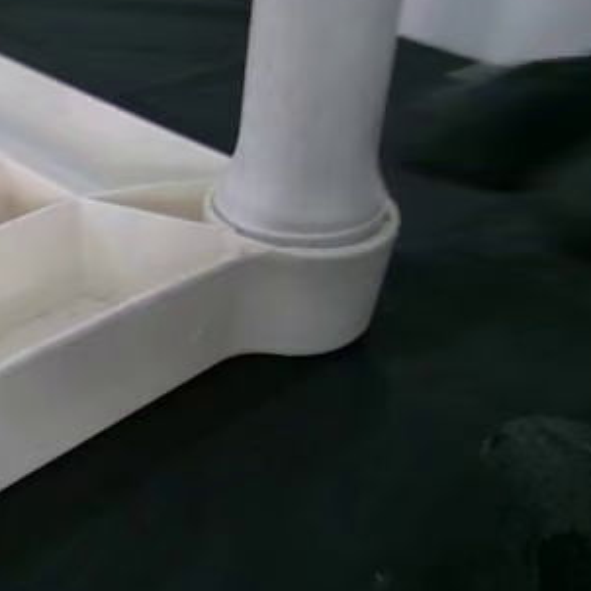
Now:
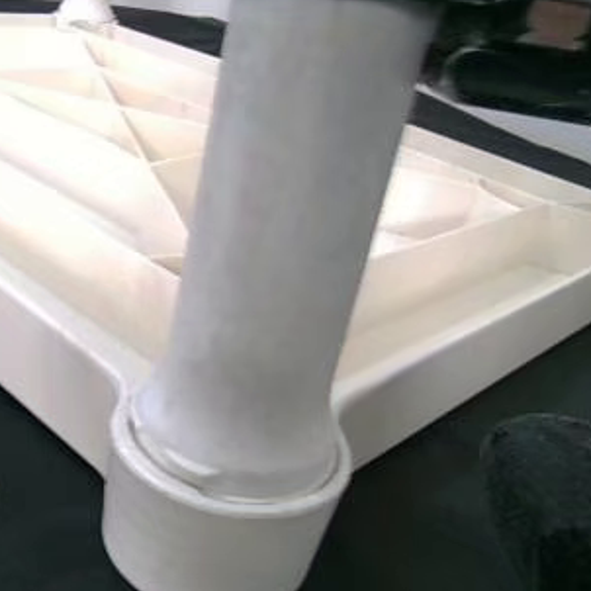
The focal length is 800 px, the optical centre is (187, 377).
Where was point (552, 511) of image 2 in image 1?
on the gripper
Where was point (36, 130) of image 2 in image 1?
out of view
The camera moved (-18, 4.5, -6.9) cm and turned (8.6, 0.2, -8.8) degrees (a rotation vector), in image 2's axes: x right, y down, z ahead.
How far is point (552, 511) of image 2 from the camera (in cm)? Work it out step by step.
Same point in image 1: it moves with the camera, so can't triangulate
Estimated depth ≈ 8.2 cm
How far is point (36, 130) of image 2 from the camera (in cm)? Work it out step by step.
Same point in image 1: out of view, so can't triangulate
Estimated depth ≈ 35.2 cm
